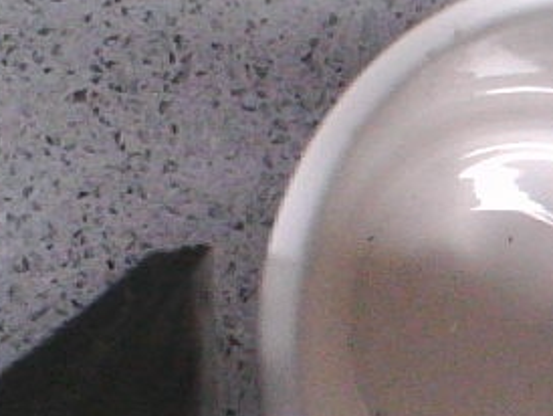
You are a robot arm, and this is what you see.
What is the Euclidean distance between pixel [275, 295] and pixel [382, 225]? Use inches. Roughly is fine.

roughly 3 in

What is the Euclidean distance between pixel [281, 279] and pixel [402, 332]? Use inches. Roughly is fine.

roughly 3 in

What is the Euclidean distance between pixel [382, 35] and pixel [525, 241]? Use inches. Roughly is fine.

roughly 2 in

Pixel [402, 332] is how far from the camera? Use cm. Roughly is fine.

roughly 21 cm

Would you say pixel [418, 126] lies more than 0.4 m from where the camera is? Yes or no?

no

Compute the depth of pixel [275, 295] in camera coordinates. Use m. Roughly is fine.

roughly 0.13 m

